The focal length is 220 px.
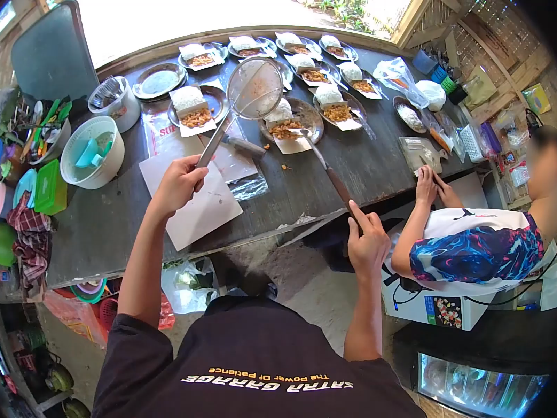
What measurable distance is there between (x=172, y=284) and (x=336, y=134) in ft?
3.194

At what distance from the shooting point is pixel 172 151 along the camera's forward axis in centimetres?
51.9

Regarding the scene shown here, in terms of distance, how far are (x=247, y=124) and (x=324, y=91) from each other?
11.06 inches

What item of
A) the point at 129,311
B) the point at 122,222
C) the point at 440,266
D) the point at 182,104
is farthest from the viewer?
the point at 182,104

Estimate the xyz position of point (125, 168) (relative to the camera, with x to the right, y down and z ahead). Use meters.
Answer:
(-0.430, -0.119, 0.487)

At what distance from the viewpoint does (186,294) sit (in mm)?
933

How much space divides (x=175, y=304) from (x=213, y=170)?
817 millimetres

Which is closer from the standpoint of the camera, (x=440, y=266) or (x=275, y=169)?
(x=440, y=266)

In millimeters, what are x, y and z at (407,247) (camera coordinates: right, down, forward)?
(348, 98, 494)

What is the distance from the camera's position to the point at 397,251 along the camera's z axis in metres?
0.489

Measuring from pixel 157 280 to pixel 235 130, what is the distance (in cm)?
44.3

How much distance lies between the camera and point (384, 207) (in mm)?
1488

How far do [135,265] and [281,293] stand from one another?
124.6 cm

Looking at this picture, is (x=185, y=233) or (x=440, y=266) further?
(x=185, y=233)

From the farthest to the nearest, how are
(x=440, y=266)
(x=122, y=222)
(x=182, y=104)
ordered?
(x=182, y=104)
(x=122, y=222)
(x=440, y=266)

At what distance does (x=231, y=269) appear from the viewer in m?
1.349

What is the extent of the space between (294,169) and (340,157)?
0.152 m

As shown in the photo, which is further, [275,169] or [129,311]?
[275,169]

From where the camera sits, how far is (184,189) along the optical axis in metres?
0.311

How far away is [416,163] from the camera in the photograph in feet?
2.156

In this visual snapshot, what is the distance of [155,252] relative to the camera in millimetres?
303

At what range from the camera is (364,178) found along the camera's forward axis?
597mm

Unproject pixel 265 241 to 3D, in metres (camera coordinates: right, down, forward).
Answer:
(-0.091, 0.222, 1.453)
